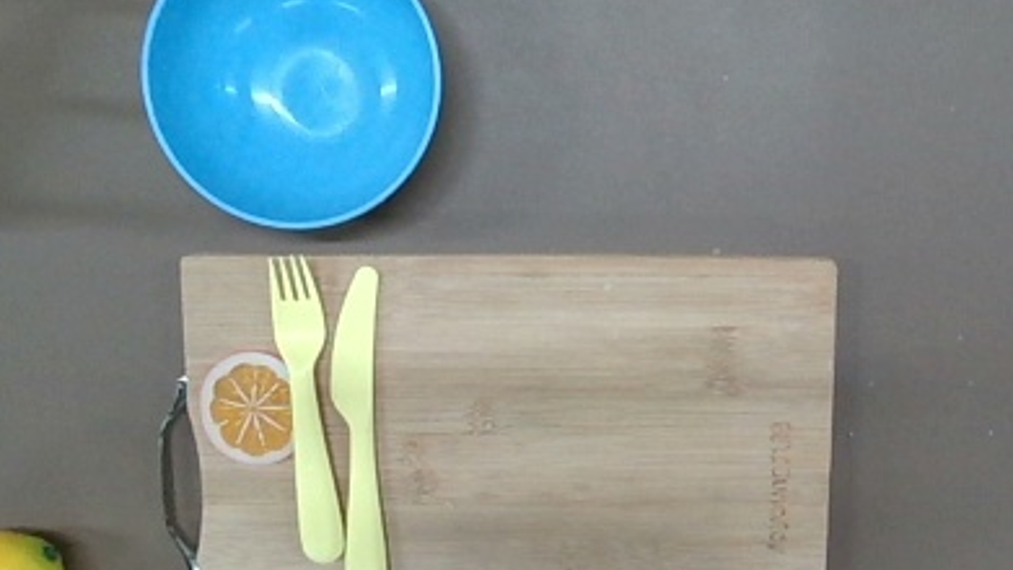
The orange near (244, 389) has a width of 5 centimetres.
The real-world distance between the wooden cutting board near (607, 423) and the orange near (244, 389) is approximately 18 centimetres.
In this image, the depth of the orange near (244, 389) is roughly 50 centimetres.
